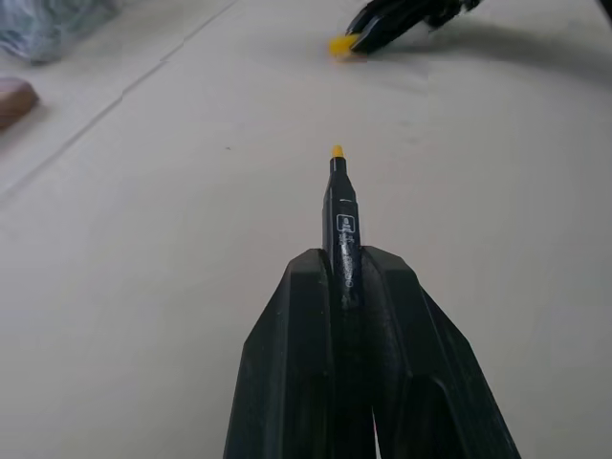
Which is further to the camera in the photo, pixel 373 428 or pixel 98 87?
pixel 98 87

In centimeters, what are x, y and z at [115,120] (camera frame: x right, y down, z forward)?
(-12.8, -7.5, 25.1)

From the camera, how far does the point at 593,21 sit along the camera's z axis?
35.9cm

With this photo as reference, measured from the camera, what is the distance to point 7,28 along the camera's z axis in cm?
29.2

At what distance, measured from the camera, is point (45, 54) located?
295mm

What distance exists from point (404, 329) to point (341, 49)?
0.979 feet

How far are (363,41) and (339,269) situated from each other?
0.886 ft

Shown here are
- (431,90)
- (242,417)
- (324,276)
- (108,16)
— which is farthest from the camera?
(108,16)

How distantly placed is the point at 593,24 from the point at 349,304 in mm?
437

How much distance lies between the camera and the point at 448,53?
31.2cm

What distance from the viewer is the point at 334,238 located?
0.09 meters

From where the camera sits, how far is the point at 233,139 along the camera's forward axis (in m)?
0.23

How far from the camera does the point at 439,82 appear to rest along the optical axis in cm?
28.0

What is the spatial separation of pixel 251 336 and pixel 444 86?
0.881 feet

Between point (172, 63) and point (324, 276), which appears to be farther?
point (172, 63)

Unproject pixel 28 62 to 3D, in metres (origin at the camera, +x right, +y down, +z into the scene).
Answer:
(-0.228, -0.140, 0.304)

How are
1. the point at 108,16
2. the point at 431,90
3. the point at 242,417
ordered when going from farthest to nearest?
the point at 108,16, the point at 431,90, the point at 242,417

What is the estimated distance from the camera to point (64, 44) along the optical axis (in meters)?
0.31

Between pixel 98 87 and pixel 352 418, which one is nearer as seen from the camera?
pixel 352 418

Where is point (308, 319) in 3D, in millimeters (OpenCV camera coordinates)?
(0, 15, 65)

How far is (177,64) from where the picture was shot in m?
0.30

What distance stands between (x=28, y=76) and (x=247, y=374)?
344mm

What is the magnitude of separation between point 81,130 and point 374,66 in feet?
0.72
